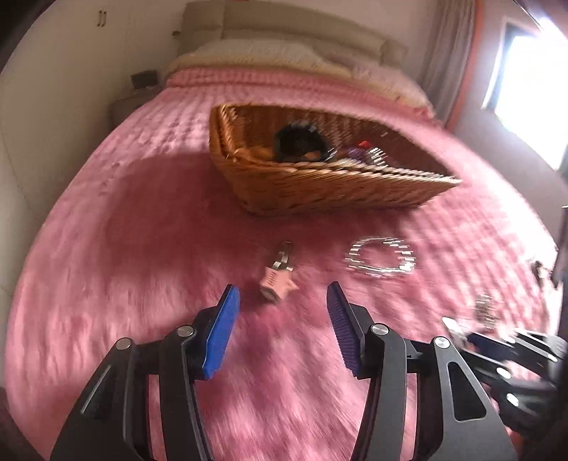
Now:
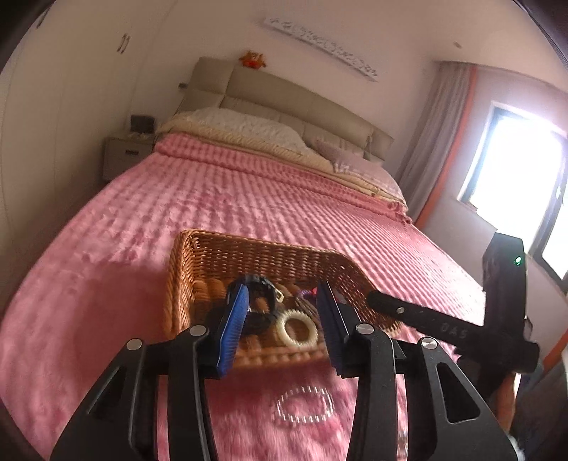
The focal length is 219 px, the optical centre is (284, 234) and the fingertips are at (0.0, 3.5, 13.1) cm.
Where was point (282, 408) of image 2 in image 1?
[357, 258]
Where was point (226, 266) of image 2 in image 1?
[267, 134]
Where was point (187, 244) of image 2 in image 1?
[224, 115]
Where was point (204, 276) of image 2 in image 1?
[246, 145]
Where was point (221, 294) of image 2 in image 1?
[267, 157]
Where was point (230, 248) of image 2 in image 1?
[269, 115]
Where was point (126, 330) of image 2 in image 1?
[169, 197]
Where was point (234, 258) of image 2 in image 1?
[274, 126]
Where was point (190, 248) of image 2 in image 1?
[227, 118]
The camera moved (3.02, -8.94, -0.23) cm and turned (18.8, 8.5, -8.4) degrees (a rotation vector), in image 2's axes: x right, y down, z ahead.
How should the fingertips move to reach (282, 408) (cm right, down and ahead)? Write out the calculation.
In image 1: (357, 258)
Lens distortion: too large to triangulate
Depth by eye ≈ 16.7 cm
Right of the camera ≈ -0.2 cm
Down from the camera ≈ 17.3 cm
Offset = (right, down, depth) − fingertips = (-0.2, 17.3, 16.7) − (0.0, 3.5, 13.1) = (-0.2, 13.8, 3.6) cm
Would closing now pinch that exact spot? no
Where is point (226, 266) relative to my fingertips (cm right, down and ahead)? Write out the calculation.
In image 1: (267, 134)
Lens distortion: too large to triangulate
Depth by eye ≈ 29.7 cm
Right of the camera = (x − centre x) × depth ÷ focal length = (226 − 284) × 29.7 ÷ 219 = -7.9 cm
Down from the camera = (y − centre y) × depth ÷ focal length = (266 − 234) × 29.7 ÷ 219 = 4.3 cm
Offset = (right, down, depth) − fingertips = (-7.9, 4.3, 29.7) − (0.0, 3.5, 13.1) = (-7.9, 0.8, 16.6) cm
Would closing now pinch that exact spot? no
